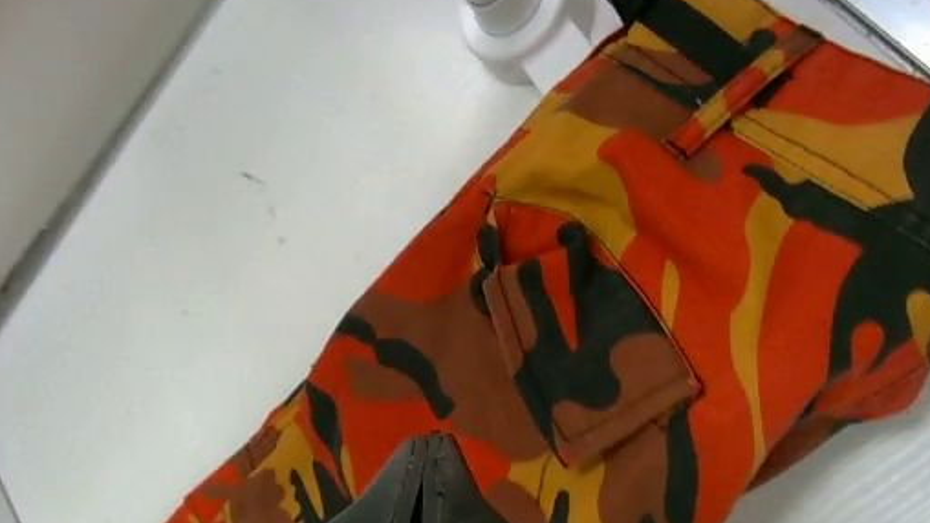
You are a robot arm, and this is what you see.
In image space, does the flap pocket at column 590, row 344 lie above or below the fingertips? Above
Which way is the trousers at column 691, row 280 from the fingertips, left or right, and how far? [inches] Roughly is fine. Right: 3 inches
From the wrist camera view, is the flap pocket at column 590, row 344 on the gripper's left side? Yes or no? No
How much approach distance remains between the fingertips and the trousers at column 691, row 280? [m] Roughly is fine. 0.09 meters
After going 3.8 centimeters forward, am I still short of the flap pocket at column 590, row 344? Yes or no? Yes
